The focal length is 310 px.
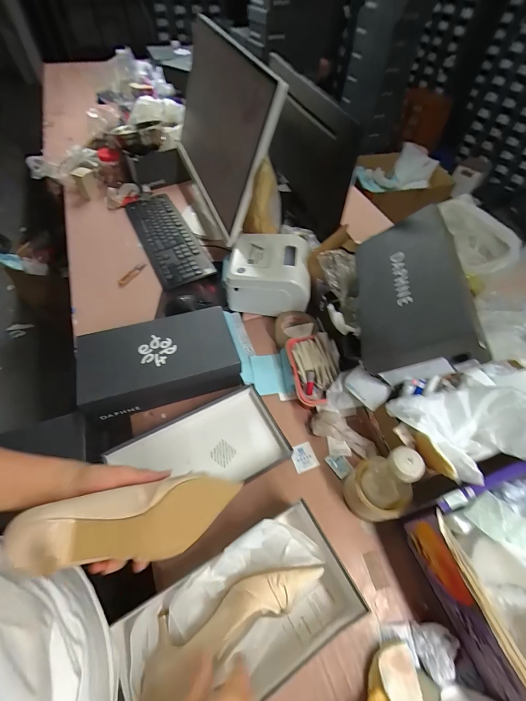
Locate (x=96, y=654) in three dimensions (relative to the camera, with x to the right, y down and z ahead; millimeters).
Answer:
(-171, 314, 318)

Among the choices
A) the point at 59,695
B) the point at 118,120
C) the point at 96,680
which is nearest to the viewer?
the point at 59,695

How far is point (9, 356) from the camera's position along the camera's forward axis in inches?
59.51

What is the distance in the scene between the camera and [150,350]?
0.601m

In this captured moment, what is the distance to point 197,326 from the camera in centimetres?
64.1

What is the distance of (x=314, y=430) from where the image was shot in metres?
0.587

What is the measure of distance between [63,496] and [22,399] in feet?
5.036

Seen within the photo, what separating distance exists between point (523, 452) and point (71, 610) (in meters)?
0.593

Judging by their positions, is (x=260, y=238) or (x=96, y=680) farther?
(x=260, y=238)

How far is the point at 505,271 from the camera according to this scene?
0.600 m

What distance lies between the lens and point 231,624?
0.382 metres

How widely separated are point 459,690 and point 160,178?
52.96 inches

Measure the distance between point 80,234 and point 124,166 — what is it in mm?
284

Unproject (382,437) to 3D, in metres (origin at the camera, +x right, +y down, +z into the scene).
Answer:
(0.225, 0.165, 0.583)

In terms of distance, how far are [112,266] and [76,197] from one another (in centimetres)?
31.4

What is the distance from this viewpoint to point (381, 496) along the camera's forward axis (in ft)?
1.566

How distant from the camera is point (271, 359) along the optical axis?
71.1cm

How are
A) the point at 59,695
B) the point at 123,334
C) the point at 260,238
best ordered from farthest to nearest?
the point at 260,238 > the point at 123,334 > the point at 59,695

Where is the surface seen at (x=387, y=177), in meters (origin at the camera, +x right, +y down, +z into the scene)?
(0.773, -1.072, 1.911)

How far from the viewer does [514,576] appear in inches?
16.75

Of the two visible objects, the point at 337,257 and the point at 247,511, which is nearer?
the point at 247,511

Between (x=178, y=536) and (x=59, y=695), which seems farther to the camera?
(x=178, y=536)

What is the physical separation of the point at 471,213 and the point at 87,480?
2.472 ft
